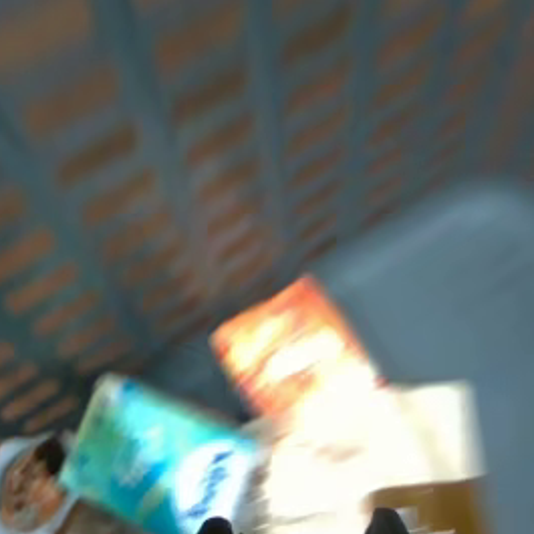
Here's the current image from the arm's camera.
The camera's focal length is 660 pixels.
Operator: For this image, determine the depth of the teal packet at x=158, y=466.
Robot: Depth: 26.5 centimeters.
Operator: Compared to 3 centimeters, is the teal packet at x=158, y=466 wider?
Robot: yes
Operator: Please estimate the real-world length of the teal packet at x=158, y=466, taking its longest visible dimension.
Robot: Estimated 7.5 centimeters.
